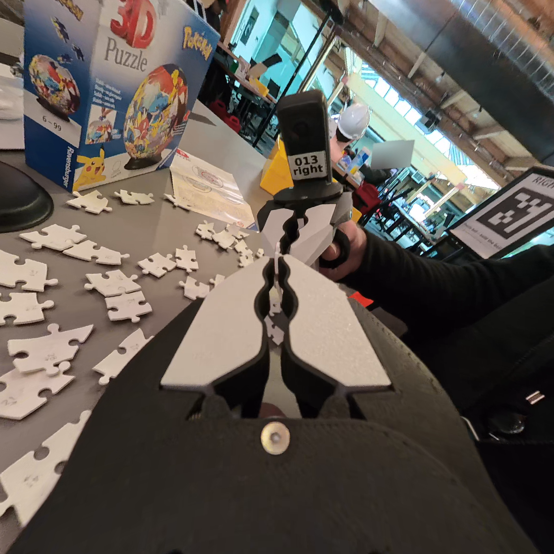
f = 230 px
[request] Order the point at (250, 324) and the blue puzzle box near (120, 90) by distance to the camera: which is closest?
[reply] The point at (250, 324).
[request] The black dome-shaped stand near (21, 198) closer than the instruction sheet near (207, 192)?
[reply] Yep.
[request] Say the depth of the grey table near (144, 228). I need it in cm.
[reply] 26.8 centimeters.
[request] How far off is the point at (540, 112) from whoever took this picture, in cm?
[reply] 288.9 centimeters.
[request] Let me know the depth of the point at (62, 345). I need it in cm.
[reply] 15.2 centimeters.
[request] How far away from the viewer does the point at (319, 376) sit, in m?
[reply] 0.065 meters.
